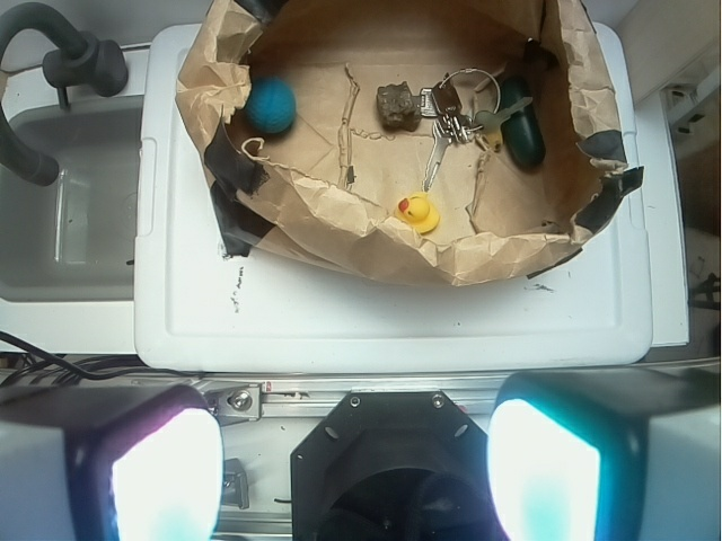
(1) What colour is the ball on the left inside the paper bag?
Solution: Blue
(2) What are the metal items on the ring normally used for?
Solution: They are keys, used for opening and closing locks.
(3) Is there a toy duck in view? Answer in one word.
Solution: Yes
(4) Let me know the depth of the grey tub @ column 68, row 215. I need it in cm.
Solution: Its depth is about 34.7 cm.
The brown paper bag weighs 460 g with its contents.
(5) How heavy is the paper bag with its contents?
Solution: 460 g
